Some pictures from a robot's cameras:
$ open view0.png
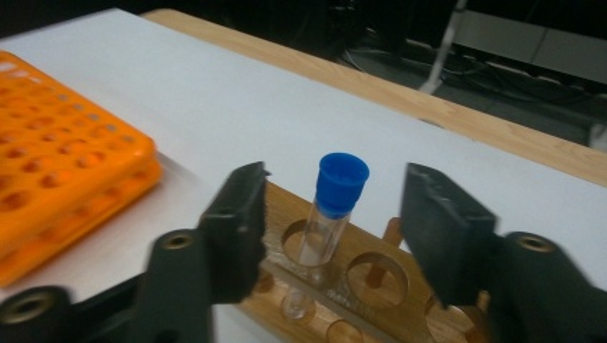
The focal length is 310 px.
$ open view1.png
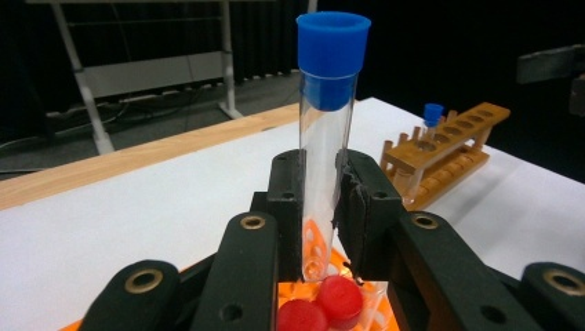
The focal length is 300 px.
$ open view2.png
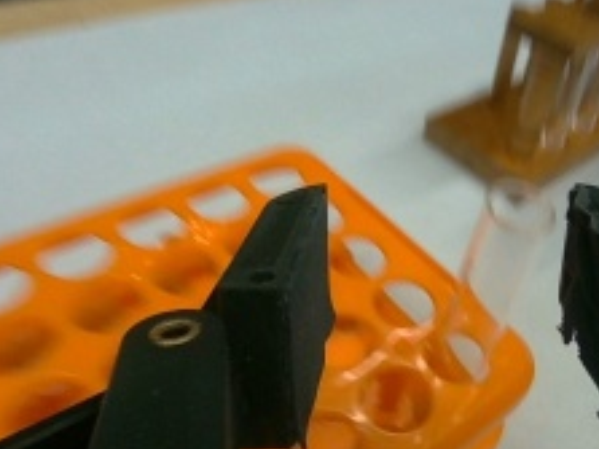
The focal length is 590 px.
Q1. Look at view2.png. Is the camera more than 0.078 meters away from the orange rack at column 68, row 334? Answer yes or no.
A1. Yes

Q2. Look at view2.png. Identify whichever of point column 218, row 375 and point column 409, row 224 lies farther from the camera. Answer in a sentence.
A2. Of point column 218, row 375 and point column 409, row 224, the more distant from the viewpoint is point column 409, row 224.

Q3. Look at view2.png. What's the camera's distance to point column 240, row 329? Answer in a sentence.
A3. Measured from the camera, point column 240, row 329 is 0.078 meters away.

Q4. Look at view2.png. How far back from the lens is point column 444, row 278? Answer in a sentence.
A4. The photo places point column 444, row 278 at a depth of 0.175 meters.

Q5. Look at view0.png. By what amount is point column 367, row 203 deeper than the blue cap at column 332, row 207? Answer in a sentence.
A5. The distance from the camera to point column 367, row 203 minus the distance to the blue cap at column 332, row 207 comes out to 0.148 meters.

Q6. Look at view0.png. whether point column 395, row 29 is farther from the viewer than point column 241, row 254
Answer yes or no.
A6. Yes

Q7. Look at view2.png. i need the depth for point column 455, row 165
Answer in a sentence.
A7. The distance from the camera to point column 455, row 165 is 0.296 meters.

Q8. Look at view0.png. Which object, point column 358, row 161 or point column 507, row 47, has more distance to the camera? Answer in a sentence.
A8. Comparing point column 358, row 161 with point column 507, row 47, the object at greater depth is point column 507, row 47.

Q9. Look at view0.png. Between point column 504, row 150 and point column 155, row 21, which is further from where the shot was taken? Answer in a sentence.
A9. Of point column 155, row 21 and point column 504, row 150, the more remote from the camera is point column 155, row 21.

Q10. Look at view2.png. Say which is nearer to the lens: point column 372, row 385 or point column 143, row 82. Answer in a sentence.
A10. Looking at point column 372, row 385 and point column 143, row 82, what sits nearer the lens is point column 372, row 385.

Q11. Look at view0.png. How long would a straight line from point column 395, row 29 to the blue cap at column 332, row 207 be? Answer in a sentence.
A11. Going straight from point column 395, row 29 to the blue cap at column 332, row 207 covers 1.747 meters.

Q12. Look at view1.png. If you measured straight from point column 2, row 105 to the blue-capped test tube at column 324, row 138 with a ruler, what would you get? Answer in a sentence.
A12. The segment joining point column 2, row 105 and the blue-capped test tube at column 324, row 138 has a length of 1.849 meters.

